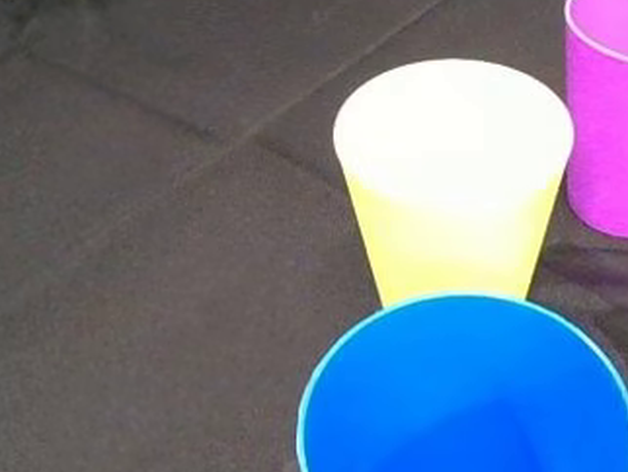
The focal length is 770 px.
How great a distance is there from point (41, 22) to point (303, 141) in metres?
0.18

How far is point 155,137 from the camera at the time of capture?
13.87 inches

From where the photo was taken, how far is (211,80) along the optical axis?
0.38m

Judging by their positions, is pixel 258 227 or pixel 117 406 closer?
pixel 117 406

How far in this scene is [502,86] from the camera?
0.21 metres

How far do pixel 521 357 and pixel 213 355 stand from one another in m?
0.13

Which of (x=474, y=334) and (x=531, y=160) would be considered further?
(x=531, y=160)

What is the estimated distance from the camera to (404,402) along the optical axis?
6.86 inches

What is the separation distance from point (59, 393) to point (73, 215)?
85mm

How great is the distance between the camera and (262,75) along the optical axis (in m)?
0.38

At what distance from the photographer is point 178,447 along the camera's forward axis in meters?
0.24

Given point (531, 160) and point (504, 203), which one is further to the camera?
point (531, 160)

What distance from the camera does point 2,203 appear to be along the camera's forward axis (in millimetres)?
331

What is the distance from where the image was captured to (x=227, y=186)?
32.3cm

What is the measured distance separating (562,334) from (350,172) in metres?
0.07

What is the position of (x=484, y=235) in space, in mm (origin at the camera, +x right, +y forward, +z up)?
(43, 190, 0)

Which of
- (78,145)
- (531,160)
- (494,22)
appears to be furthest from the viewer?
(494,22)

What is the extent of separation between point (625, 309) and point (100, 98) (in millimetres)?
257

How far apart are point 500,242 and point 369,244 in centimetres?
4.2

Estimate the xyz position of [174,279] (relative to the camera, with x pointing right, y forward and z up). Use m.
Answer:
(-0.050, 0.290, -0.016)

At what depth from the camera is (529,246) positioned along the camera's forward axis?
0.21 meters

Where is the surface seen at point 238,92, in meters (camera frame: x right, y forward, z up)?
(-0.034, 0.370, 0.067)

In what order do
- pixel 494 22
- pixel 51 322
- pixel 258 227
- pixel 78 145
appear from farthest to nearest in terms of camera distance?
pixel 494 22, pixel 78 145, pixel 258 227, pixel 51 322
